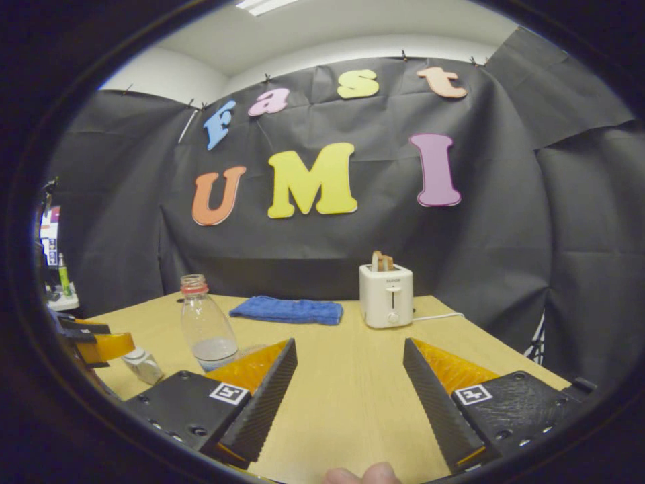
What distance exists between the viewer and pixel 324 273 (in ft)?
2.527

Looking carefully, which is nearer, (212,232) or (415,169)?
(415,169)

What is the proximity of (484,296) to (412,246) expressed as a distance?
0.324 m

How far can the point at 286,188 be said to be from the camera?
835 mm

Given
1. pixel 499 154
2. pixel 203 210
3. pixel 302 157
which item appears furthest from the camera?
pixel 203 210

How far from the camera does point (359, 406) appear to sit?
215mm

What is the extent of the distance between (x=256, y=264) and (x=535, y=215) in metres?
1.051

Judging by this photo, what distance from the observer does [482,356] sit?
0.864ft

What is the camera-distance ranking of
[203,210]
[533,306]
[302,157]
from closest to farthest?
[533,306] → [302,157] → [203,210]

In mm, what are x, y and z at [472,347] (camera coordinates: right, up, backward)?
(294, -244, -308)

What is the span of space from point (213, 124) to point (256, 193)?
0.814 m

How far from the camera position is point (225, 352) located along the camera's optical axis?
186 millimetres

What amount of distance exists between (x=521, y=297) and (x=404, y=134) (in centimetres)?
78.5

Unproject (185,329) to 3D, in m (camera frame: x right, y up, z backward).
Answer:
(-0.153, -0.103, -0.181)

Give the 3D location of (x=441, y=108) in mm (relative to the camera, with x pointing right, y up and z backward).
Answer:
(461, 643, -633)

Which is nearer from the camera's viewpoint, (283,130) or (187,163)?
(283,130)

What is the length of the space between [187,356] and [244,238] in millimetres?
608

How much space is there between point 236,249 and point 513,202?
1.078 metres

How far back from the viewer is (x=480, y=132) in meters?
0.554

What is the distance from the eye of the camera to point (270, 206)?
0.851 metres

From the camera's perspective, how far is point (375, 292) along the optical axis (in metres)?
0.493

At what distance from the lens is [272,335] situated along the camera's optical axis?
0.502 metres

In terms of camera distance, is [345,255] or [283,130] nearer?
[345,255]
